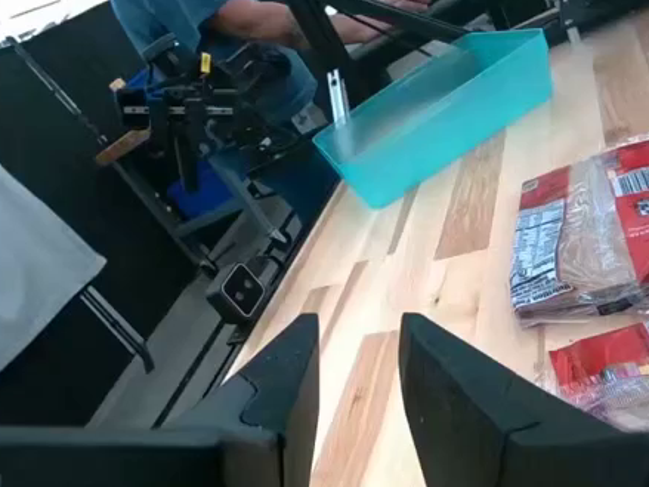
Find the distance between the point at (436, 176) and the camera.
0.52 m

Distance between the point at (101, 108) and the point at (232, 196) please
0.91 m

Camera-to-point at (457, 267) range?
0.38 m

I'd like to know the distance between the point at (436, 176) and the point at (260, 406).
0.48 m

